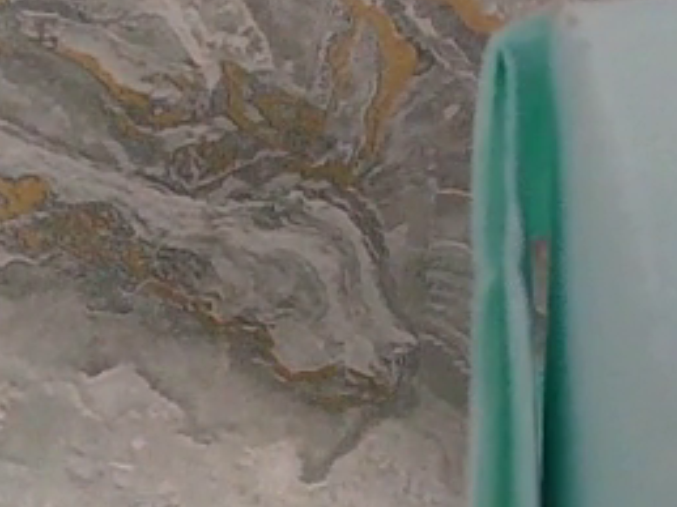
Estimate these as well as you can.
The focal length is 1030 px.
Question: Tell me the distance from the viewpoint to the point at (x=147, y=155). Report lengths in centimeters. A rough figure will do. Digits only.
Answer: 14

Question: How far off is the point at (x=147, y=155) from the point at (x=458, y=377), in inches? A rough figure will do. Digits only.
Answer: 2

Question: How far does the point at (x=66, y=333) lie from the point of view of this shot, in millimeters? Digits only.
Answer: 138

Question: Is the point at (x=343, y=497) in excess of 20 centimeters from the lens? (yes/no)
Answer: no

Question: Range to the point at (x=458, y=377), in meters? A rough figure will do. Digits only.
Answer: 0.14

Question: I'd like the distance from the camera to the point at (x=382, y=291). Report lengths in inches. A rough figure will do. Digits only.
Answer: 6

